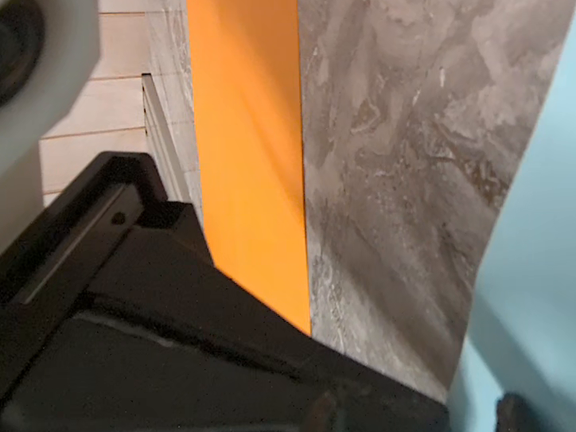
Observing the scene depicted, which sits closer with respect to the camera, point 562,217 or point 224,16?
point 562,217

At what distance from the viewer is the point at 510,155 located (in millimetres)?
92

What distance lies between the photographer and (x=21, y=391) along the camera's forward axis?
10.2 cm

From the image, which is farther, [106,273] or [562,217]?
[106,273]

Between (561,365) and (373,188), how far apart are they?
7.1 centimetres

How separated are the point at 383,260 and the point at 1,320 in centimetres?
8.6

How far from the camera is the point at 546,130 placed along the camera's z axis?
82 mm

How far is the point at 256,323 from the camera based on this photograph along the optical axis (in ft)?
0.362

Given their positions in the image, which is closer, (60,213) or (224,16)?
(60,213)

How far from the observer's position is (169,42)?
0.468m

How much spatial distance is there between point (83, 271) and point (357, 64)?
3.10 inches

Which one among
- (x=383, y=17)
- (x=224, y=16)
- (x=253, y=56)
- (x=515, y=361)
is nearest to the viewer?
(x=515, y=361)

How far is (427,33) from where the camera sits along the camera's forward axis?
11.0cm

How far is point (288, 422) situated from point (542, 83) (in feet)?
0.227

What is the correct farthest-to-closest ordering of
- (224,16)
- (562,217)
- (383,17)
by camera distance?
(224,16)
(383,17)
(562,217)

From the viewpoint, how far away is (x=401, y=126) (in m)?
0.129

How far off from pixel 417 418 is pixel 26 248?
83 millimetres

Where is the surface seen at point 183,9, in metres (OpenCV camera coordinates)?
(-0.069, -0.135, 0.384)

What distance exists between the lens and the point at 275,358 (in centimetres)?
10.7

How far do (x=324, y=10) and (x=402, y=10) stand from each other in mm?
47

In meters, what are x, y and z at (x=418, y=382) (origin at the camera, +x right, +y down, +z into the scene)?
(0.036, 0.041, 0.148)

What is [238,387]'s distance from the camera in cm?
10.4

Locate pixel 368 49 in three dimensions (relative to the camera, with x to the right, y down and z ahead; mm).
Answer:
(21, -41, 137)
